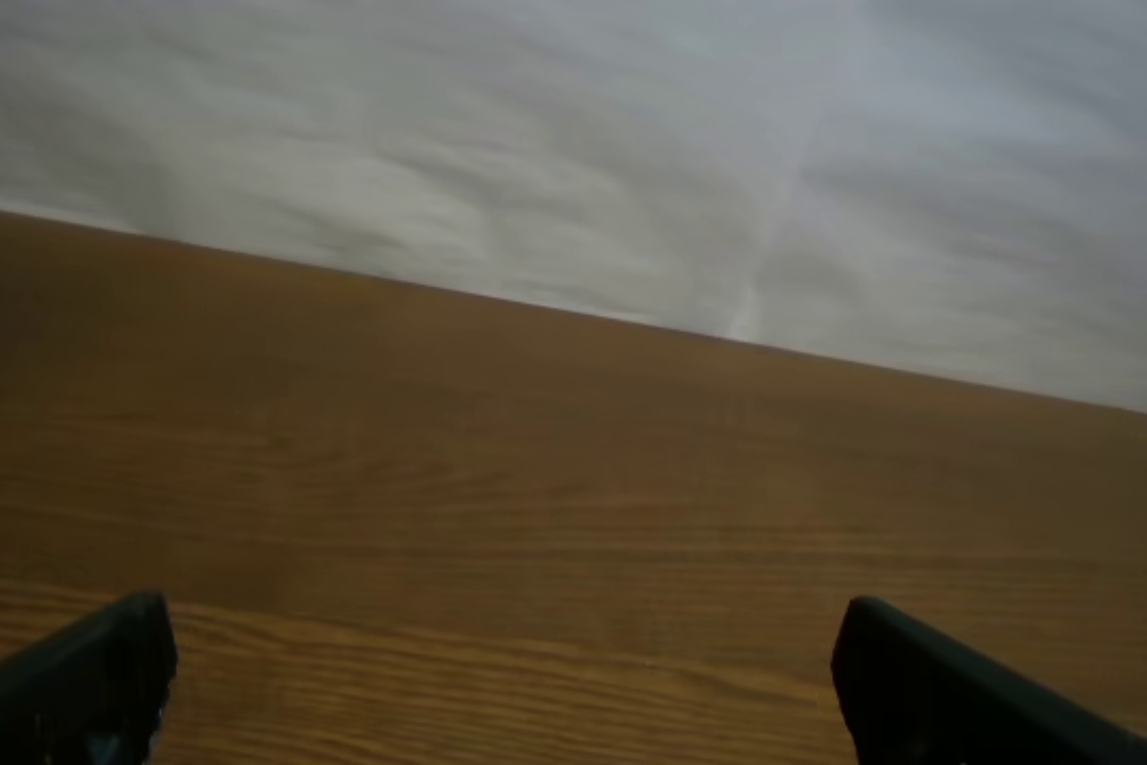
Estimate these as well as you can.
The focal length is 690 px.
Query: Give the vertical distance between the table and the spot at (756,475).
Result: 0 millimetres.
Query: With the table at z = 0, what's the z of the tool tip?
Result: 175 millimetres.
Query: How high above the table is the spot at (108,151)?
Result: 70 millimetres.
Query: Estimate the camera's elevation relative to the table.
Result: 253 millimetres.
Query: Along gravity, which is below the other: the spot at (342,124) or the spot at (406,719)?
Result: The spot at (406,719).
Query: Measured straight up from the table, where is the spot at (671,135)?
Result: 171 millimetres.
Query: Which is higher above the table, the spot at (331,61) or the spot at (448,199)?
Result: The spot at (331,61).
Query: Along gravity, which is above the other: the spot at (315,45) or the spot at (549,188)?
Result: The spot at (315,45).
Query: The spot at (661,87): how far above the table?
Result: 205 millimetres.
